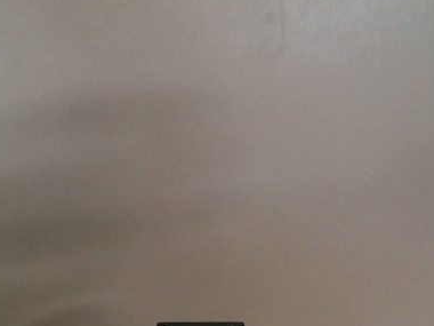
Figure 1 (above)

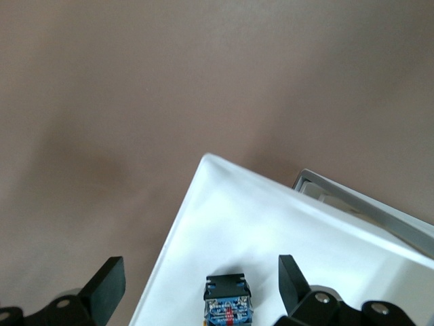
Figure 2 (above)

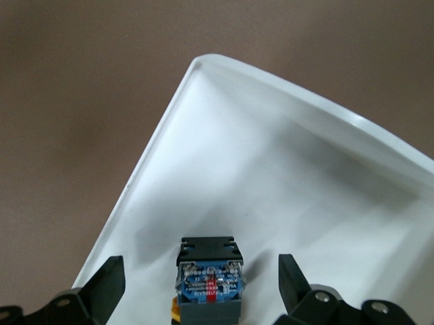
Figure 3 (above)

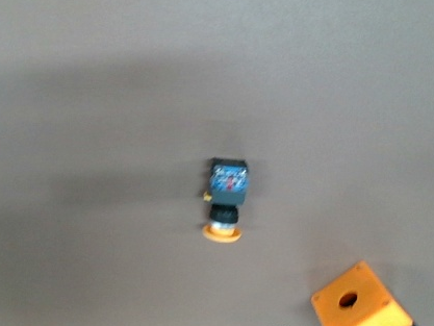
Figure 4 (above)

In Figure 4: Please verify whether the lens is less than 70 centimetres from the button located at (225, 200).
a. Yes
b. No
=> a.
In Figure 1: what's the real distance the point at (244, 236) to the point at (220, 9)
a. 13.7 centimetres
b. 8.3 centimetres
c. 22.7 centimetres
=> c.
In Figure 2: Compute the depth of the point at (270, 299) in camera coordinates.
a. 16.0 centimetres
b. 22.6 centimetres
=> b.
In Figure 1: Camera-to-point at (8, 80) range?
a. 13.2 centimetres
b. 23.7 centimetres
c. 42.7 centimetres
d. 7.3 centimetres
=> c.
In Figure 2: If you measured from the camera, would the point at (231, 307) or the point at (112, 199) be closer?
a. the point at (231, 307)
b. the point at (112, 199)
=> a.
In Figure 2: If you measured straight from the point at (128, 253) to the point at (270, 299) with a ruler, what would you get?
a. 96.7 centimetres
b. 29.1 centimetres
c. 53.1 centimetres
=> b.
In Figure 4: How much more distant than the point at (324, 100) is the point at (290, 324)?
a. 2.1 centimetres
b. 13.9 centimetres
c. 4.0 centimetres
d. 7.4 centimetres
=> d.
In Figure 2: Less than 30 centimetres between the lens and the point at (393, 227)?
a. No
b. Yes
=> b.
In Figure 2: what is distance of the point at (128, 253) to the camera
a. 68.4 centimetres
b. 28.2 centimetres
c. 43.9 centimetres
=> c.
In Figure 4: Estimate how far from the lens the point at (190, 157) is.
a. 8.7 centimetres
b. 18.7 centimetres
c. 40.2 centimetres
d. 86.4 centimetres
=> c.
